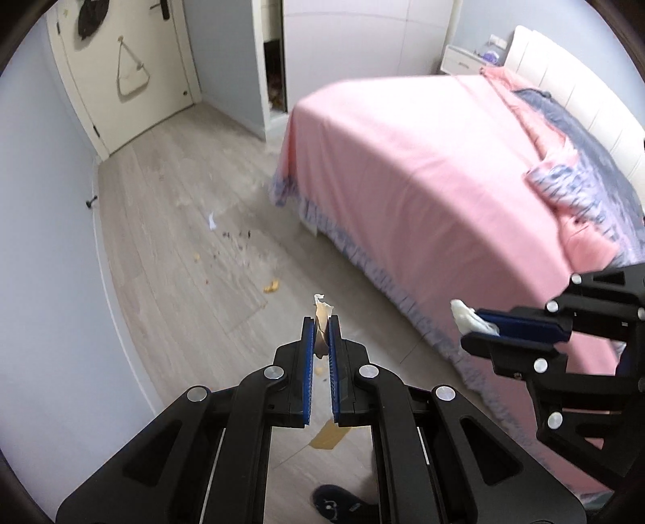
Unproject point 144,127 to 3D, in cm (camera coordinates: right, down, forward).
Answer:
(-134.8, -103.1, 133.2)

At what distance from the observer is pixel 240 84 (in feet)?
3.32

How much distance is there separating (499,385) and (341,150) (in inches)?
28.78

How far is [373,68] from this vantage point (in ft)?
4.06

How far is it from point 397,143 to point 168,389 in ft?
3.03

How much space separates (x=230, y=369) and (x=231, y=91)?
4.651 ft

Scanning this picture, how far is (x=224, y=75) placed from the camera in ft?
3.46

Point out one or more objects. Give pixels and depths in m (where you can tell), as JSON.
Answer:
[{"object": "door", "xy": [133, 76]}, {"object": "orange scrap", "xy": [272, 285], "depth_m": 0.806}, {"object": "grey plank floor", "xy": [169, 225], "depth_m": 0.916}, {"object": "white shred", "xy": [211, 221], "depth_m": 0.927}, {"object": "pink bedspread", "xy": [423, 181], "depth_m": 0.398}]

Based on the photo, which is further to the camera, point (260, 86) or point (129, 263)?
point (260, 86)

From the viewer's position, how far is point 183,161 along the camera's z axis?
1128mm

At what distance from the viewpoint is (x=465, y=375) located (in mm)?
607

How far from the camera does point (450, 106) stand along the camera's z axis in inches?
22.78

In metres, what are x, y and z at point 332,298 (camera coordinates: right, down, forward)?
(0.037, 0.116, 0.791)

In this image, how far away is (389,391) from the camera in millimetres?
68

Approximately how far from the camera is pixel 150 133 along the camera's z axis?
1326 millimetres

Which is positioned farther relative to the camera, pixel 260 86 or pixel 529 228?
pixel 260 86

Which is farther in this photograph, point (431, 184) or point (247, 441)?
point (431, 184)

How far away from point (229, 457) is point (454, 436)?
0.190 ft
